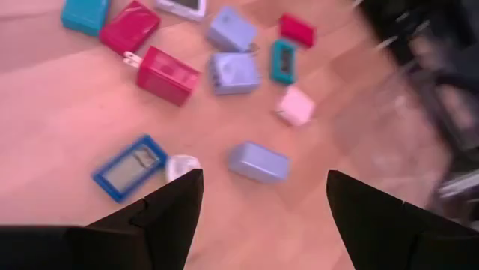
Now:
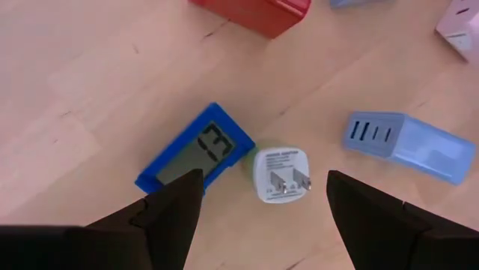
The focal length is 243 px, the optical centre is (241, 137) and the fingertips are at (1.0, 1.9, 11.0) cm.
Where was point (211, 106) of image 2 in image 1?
[144, 135]
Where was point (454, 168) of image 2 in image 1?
[277, 169]
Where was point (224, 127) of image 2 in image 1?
[151, 148]
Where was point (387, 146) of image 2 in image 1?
[239, 158]
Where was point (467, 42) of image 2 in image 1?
[286, 114]
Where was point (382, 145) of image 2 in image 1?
[238, 158]
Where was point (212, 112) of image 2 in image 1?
[145, 139]
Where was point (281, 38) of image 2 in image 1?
[187, 108]
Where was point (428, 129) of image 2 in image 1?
[263, 148]
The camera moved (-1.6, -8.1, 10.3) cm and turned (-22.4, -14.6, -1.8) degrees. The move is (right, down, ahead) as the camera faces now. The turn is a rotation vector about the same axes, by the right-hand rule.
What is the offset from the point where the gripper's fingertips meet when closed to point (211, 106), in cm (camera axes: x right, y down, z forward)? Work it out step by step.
Same point in image 1: (144, 135)
Lens distortion: small
Corrected for the turn = (144, 135) rotated by (22.4, 14.6, 1.8) degrees = (208, 35)
Disparity in y = 35 - 106 = -71 px
Pixels from centre = 35 - 137 = -102 px
Depth = (focal length · move down - pixels from centre · move ahead) / disparity = (243 · (-8.1) - (-102) · 10.3) / (-71) = (-1968.3 - (-1050.6)) / (-71) = -917.7 / (-71) = 12.9 cm
Right of the camera = (x - centre x) · depth / focal length = (211 - 241) · 12.9 / 243 = -1.6 cm
Down from the camera = (y - centre y) · depth / focal length = (106 - 137) · 12.9 / 243 = -1.6 cm
Offset = (right, down, depth) - fingertips = (-1.6, -1.6, 12.9) - (1.0, 1.9, 11.0) = (-2.6, -3.5, 1.9) cm
Would closing now pinch that exact spot? no
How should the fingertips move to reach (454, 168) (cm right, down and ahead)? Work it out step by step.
Same point in image 1: (277, 169)
Lens distortion: small
Corrected for the turn = (277, 169) rotated by (22.4, 14.6, 1.8) degrees = (347, 73)
Disparity in x = 347 - 454 = -107 px
Pixels from centre = 347 - 241 = 106 px
Depth = (focal length · move right - pixels from centre · move ahead) / disparity = (243 · (-1.6) - 106 · 10.3) / (-107) = (-388.8 - 1091.8) / (-107) = -1480.6 / (-107) = 13.8 cm
Right of the camera ≈ 12.3 cm
Down from the camera ≈ 1.8 cm
Offset = (right, down, depth) - fingertips = (12.3, 1.8, 13.8) - (1.0, 1.9, 11.0) = (11.3, -0.1, 2.8) cm
Would closing now pinch that exact spot? no
